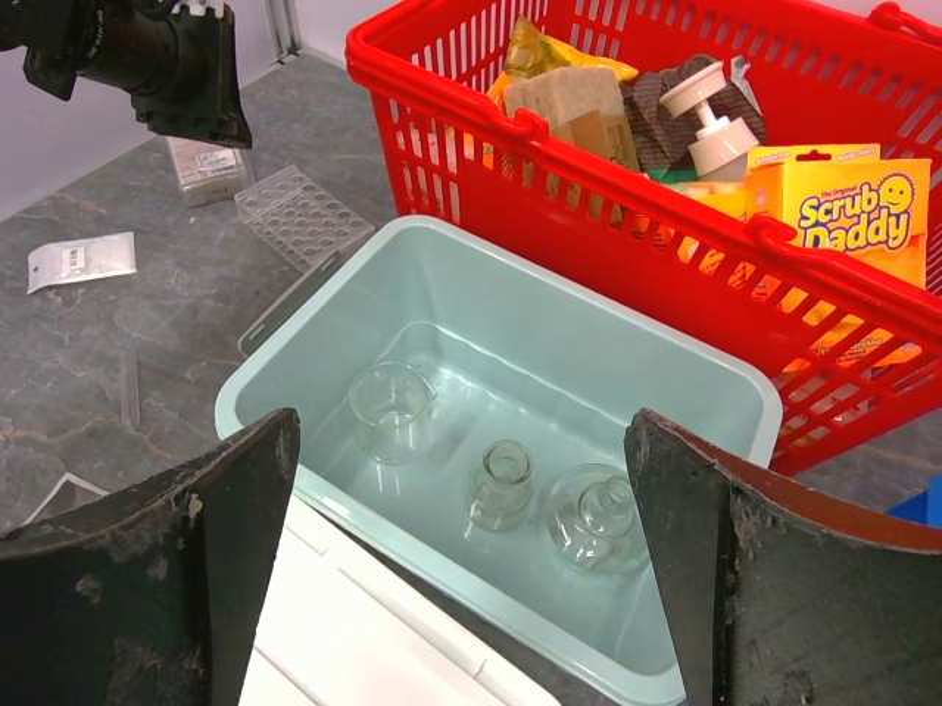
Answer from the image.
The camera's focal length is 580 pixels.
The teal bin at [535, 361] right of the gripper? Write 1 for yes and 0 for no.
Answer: 1
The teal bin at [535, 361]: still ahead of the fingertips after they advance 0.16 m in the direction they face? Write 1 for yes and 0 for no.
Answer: 1
